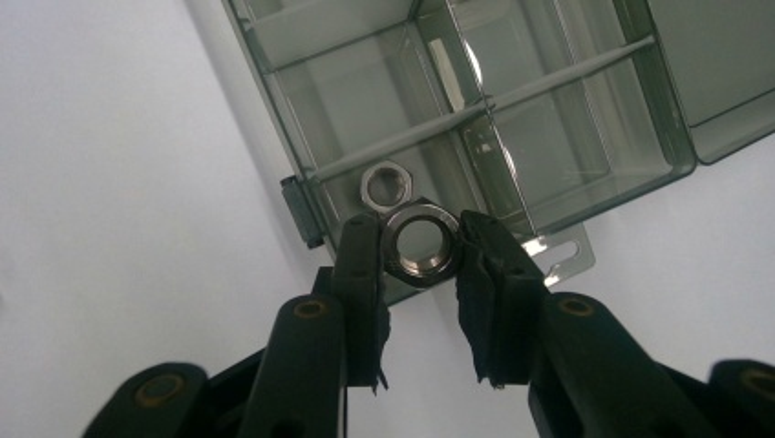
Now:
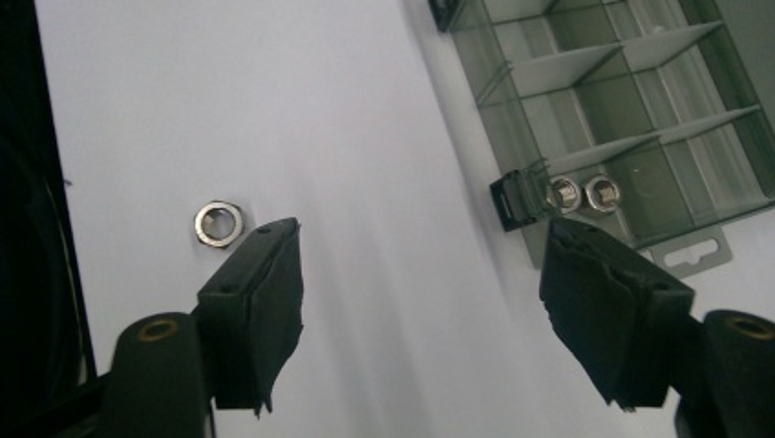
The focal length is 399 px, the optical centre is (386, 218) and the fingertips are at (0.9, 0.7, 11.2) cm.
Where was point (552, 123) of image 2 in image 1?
[383, 79]
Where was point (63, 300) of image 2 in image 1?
out of view
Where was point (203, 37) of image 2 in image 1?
out of view
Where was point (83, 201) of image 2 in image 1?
out of view
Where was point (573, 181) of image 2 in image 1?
[402, 167]
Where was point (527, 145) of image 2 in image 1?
[293, 140]
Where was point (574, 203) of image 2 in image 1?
[402, 197]
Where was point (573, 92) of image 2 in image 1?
[413, 28]
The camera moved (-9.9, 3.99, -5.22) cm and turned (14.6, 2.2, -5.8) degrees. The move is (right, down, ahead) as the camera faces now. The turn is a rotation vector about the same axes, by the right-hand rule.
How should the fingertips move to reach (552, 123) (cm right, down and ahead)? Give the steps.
Match in image 1: (383, 79)
Lens distortion: small
Corrected for the turn = (383, 79) rotated by (-14.6, -2.2, 5.8) degrees = (377, 185)
Disparity in x = 377 - 552 = -175 px
Pixels from centre = 377 - 386 = -9 px
Depth = (focal length * move right - pixels from centre * move ahead) / disparity = (399 * (-9.9) - (-9) * (-5.22)) / (-175) = (-3950.1 - 46.98) / (-175) = -3997.08 / (-175) = 22.8 cm
Right of the camera = (x - centre x) * depth / focal length = (552 - 386) * 22.8 / 399 = 9.5 cm
Down from the camera = (y - centre y) * depth / focal length = (123 - 218) * 22.8 / 399 = -5.4 cm
Offset = (right, down, depth) - fingertips = (9.5, -5.4, 22.8) - (0.9, 0.7, 11.2) = (8.6, -6.1, 11.6) cm
Between the fingers? no
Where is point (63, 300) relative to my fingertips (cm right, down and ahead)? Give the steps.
Match in image 1: out of view, so can't triangulate
Estimated depth: about 18.3 cm
Right of the camera: about -15.0 cm
Down from the camera: about 3.8 cm
Offset = (right, down, depth) - fingertips = (-15.0, 3.8, 18.3) - (0.9, 0.7, 11.2) = (-15.9, 3.1, 7.1) cm
Between the fingers? no
